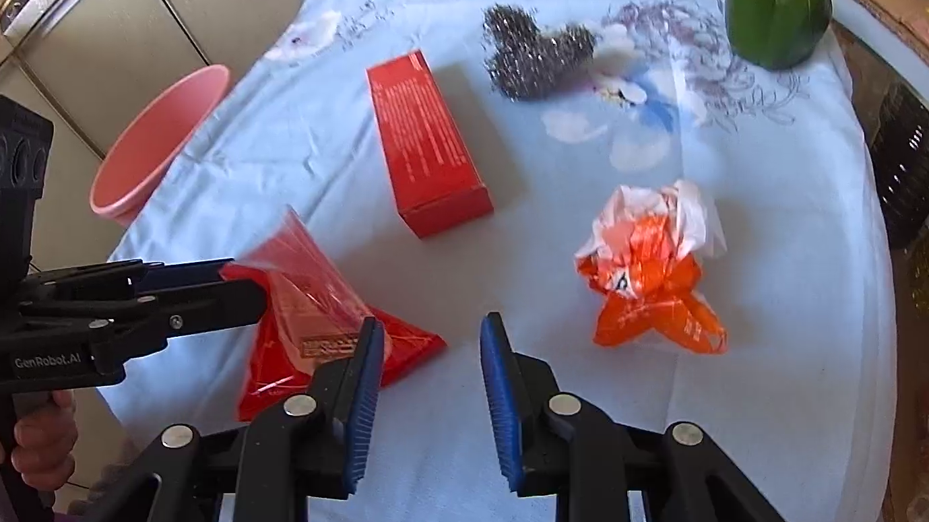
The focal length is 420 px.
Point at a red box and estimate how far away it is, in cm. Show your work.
Location: (430, 147)
Endpoints: (385, 162), (456, 128)
Span in the image = √((456 - 385)² + (162 - 128)²) = 79 px
True span ≈ 4.0 cm
Distance = focal length × true span / span in the image = 420 × 4.0 / 79 = 21.3 cm
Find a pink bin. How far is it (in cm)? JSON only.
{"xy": [160, 147], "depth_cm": 47.0}
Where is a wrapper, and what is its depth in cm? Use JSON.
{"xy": [322, 309], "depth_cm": 15.3}
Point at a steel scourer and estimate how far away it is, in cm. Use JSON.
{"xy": [534, 53], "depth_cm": 22.0}
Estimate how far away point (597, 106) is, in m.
0.220
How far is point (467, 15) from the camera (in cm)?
31.1
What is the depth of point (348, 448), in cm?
7.1
